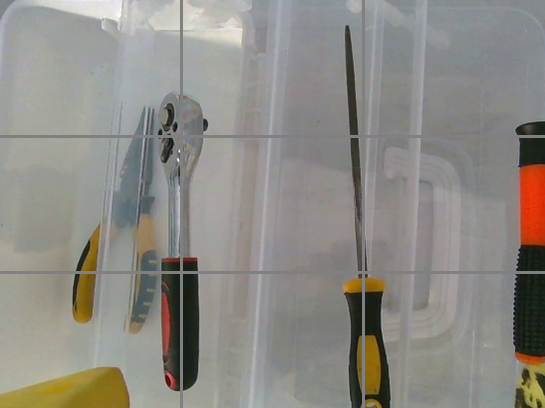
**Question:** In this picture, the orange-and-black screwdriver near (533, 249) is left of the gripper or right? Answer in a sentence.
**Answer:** That's right.

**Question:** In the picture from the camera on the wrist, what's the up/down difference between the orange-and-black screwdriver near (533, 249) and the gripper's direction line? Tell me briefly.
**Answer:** Roughly 3 millimetres up.

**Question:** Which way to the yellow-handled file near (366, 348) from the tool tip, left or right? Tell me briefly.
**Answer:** Right, judging by the image.

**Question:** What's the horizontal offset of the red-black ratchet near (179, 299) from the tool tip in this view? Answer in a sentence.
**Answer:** My estimate is 69 millimetres to the left.

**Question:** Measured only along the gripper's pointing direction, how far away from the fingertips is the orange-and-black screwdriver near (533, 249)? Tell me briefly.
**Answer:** Looks like 67 millimetres.

